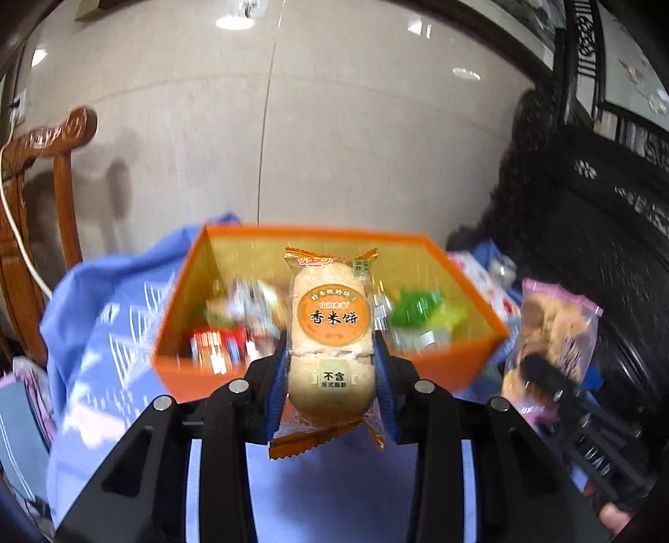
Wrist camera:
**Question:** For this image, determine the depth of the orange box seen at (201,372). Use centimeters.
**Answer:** 15.0cm

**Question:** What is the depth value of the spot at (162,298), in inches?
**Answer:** 13.4in

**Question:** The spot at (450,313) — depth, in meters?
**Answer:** 0.274m

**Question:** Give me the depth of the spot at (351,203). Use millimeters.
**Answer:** 476mm

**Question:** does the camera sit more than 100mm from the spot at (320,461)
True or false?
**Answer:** true

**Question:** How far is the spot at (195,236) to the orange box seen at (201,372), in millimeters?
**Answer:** 355mm

